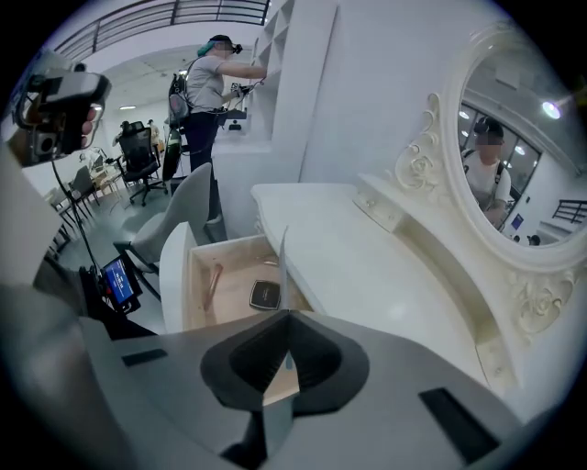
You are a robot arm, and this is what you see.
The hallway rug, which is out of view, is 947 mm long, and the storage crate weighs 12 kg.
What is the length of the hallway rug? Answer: 947 mm
please estimate depth for point (411,186)
(Unit: cm) No need to be exact. Tell me briefly. Answer: Its depth is about 33 cm.
Check whether point (201,195) lies at a greater depth than point (309,214). Answer: Yes
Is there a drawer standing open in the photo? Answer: Yes, it's open
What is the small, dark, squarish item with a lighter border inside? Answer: It's in the open drawer
Estimate the distance from the camera to point (252,313). (Unit: cm) No need to be exact. Tell me briefly. Answer: It's 28 cm away.
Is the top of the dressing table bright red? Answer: No, it's white
camera to the point located at (265,295) distance pls
(Unit: cm) No need to be exact. Tell me briefly. Answer: 30 cm from the camera.
